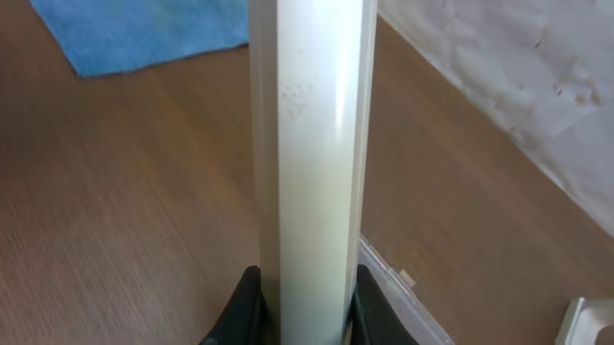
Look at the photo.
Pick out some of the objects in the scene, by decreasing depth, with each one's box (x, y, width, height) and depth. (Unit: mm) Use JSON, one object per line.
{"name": "blue cloth", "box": [31, 0, 217, 77], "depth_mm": 313}
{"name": "clear plastic container", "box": [359, 236, 95, 109], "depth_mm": 267}
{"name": "white plastic handle", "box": [249, 0, 128, 345], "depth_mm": 55}

